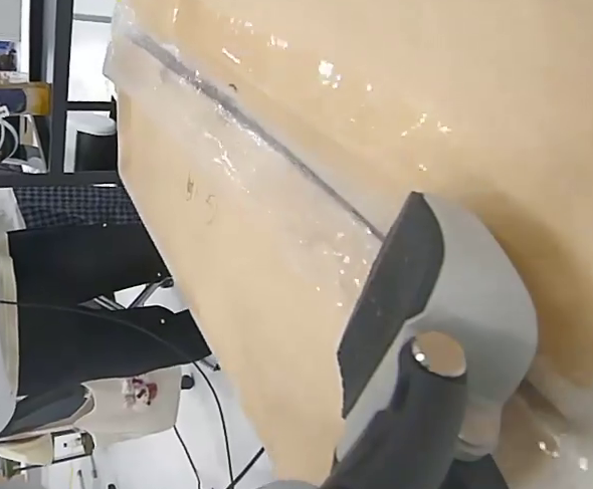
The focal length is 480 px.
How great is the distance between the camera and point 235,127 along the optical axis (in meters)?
0.185

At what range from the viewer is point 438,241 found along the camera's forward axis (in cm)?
9.5

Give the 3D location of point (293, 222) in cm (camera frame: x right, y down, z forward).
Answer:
(-0.2, -0.6, 16.8)

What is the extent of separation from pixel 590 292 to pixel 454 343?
36 mm

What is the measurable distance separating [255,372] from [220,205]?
0.070 metres

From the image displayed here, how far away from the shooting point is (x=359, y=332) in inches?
3.81

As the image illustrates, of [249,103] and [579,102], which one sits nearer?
[579,102]

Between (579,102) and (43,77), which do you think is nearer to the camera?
(579,102)

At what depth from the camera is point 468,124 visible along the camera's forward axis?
0.112m

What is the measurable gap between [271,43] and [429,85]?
0.066 metres

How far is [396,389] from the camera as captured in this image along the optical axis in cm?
8.0

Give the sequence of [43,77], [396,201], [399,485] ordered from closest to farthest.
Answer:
[399,485] < [396,201] < [43,77]

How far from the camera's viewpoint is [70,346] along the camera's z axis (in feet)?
2.823

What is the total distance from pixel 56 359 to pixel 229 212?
803mm

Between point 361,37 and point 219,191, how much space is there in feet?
0.326

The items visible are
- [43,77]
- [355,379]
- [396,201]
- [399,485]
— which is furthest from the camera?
[43,77]

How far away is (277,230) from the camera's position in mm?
177

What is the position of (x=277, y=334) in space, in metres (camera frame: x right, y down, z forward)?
(-0.008, 0.035, 0.190)

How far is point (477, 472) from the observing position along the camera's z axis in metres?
0.088

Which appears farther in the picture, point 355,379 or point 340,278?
point 340,278

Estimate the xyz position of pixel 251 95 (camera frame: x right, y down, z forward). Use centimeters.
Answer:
(-1.6, -5.2, 17.2)

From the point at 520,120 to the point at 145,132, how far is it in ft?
0.744

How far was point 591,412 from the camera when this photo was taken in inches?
4.28
